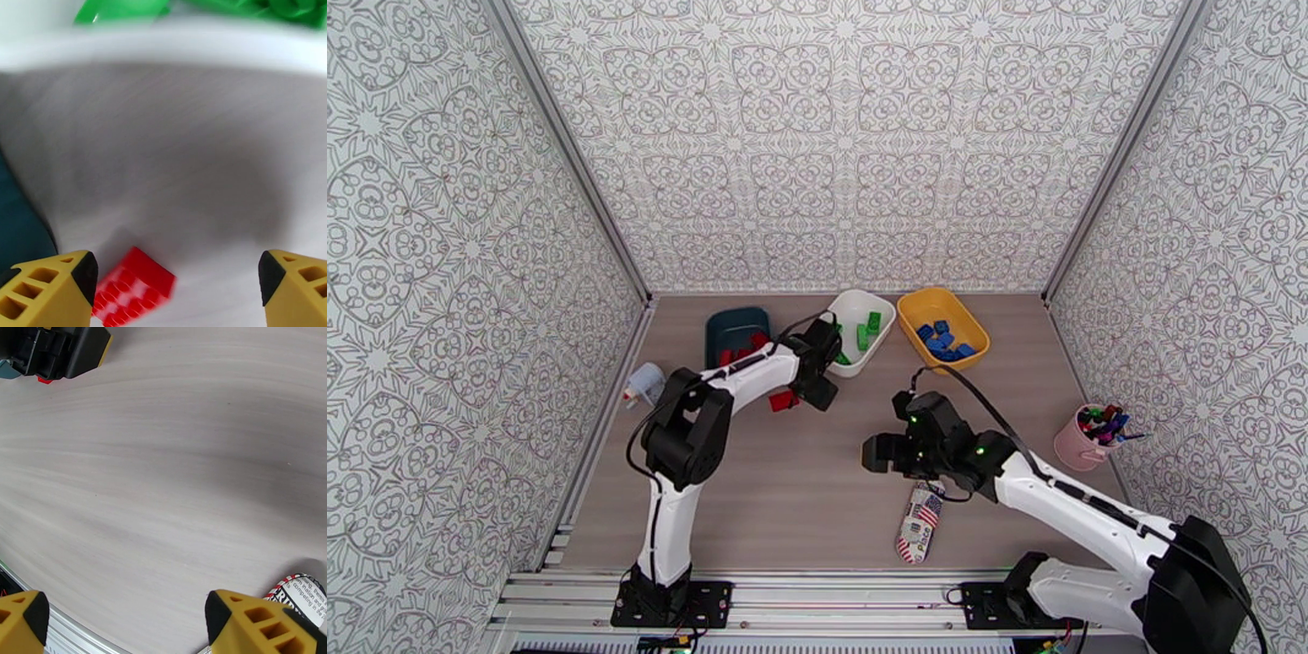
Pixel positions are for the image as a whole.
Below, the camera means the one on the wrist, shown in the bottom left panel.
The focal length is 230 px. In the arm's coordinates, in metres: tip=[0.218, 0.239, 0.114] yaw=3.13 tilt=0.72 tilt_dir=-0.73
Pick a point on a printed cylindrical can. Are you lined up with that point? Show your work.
Printed cylindrical can: pixel (301, 596)
Where the gripper would land if lowered vertically: (203, 549)
Gap right in the image: about 0.087 m
Gap up in the image: about -0.024 m
Image right, in the arm's axes = (cos(yaw), sin(yaw)) = (cos(3.13), sin(3.13)) = (-1.000, 0.012)
Image up, in the arm's axes = (-sin(yaw), cos(yaw)) = (-0.012, -1.000)
Move = gap right * image right + gap up * image up = 0.087 * (-1.000, 0.012) + (-0.024) * (-0.012, -1.000) = (-0.087, 0.025) m
New position = tip + move = (0.218, 0.239) + (-0.087, 0.025) = (0.131, 0.264) m
Length of the move = sqrt((-0.087)^2 + 0.025^2) = 0.091 m
Lined up (within 0.02 m)? 0.091 >= 0.02, so no
